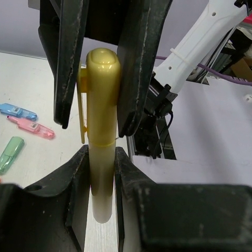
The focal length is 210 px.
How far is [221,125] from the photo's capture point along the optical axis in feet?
2.264

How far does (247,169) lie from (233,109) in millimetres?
253

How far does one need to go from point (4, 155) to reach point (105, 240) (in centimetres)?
25.5

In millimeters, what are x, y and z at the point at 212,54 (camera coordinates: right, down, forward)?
(293, -244, 722)

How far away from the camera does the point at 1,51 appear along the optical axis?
59.9 centimetres

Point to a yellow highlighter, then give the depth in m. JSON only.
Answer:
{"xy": [102, 105], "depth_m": 0.091}

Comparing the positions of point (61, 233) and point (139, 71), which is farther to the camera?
point (139, 71)

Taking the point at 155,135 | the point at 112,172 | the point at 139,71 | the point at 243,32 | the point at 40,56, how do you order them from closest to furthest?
the point at 139,71 < the point at 112,172 < the point at 155,135 < the point at 40,56 < the point at 243,32

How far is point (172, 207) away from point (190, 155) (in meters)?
0.559

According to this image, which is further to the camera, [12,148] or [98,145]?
[12,148]

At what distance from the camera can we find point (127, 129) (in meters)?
0.077

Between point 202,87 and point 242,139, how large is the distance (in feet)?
0.781

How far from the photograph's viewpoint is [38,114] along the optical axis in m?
0.493

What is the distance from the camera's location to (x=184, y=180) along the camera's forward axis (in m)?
0.506

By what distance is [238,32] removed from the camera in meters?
1.534

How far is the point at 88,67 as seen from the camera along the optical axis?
82 mm

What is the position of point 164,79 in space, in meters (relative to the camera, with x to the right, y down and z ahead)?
(0.081, -0.097, 0.444)

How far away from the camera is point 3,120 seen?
1.487 ft
